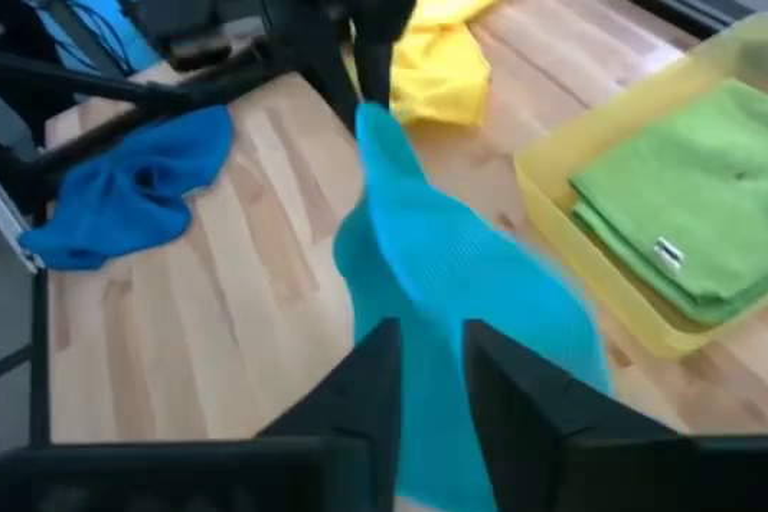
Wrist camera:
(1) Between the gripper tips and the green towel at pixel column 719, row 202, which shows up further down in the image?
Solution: the gripper tips
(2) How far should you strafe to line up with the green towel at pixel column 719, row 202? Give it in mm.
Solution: 235 mm to the right
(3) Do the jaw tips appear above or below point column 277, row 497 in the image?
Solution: above
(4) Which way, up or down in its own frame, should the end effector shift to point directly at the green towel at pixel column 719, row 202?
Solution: down
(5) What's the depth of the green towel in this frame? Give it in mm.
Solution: ~358 mm
